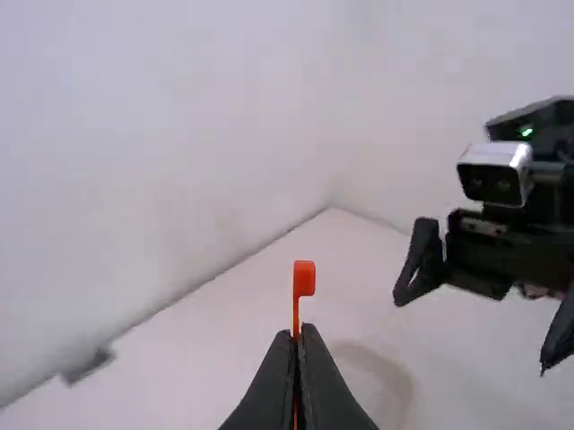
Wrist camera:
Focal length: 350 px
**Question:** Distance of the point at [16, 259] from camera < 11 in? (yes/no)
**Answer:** No

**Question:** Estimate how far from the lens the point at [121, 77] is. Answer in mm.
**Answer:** 416 mm

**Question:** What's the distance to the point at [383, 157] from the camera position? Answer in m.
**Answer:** 0.994 m

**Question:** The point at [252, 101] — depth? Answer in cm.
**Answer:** 63.5 cm

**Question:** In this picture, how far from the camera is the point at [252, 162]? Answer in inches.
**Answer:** 27.3 in

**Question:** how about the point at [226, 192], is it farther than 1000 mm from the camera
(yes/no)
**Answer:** No

